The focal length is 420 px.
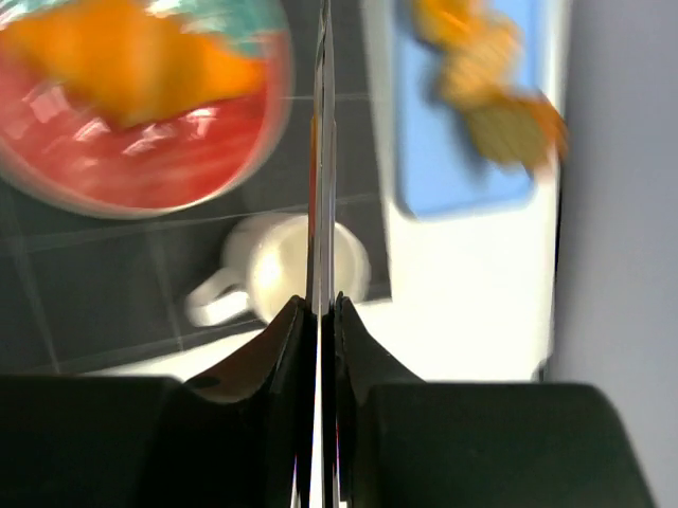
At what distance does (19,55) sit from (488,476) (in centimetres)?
35.1

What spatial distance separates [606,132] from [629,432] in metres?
0.403

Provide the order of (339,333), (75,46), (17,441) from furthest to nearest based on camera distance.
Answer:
1. (75,46)
2. (339,333)
3. (17,441)

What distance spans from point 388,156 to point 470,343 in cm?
27.1

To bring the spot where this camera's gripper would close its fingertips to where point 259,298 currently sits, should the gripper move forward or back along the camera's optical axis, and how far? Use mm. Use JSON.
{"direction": "forward", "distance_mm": 118}

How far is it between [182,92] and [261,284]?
148 mm

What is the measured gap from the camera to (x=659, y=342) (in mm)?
516

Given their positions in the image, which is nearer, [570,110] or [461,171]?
[461,171]

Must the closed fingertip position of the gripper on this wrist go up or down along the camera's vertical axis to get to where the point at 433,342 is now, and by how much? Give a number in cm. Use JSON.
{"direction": "down", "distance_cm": 8.4}

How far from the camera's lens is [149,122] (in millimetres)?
302

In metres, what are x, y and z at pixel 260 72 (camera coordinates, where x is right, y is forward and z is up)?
(-0.064, 0.334, 0.152)

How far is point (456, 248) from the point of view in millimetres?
500

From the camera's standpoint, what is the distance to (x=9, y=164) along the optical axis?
0.886 feet

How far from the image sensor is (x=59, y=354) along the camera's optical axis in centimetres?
31.0

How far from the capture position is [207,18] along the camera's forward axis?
0.317 meters

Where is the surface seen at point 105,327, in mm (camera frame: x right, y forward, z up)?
(-183, 322, -53)

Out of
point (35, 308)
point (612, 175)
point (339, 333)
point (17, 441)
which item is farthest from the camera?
point (612, 175)

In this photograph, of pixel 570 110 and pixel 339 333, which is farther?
pixel 570 110

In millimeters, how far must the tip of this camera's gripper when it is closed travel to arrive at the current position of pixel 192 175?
220

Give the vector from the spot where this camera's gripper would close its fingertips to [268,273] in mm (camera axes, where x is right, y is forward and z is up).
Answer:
(-40, 123, 8)

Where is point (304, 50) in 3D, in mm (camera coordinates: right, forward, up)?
(-31, 369, 188)

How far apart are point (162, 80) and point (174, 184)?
74mm

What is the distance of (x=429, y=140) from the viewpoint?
451mm

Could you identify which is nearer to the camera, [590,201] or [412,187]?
[412,187]

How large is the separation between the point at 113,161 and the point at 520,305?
0.520 metres

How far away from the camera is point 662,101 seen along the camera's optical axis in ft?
1.556

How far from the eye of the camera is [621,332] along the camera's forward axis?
1.828ft
